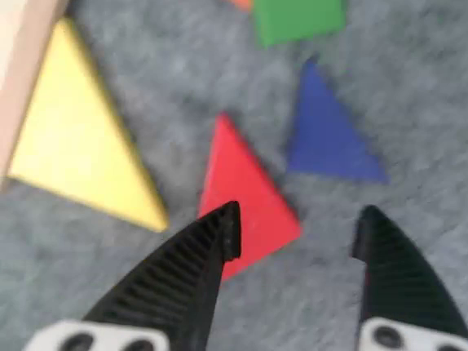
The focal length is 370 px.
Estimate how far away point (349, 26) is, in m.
0.155
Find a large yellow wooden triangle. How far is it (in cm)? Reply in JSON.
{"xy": [75, 153], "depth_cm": 15.2}
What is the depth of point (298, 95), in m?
0.159
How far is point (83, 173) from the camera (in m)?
0.155
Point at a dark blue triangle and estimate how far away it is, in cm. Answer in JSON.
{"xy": [327, 146], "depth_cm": 16.0}
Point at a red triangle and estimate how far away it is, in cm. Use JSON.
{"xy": [236, 177], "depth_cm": 16.3}
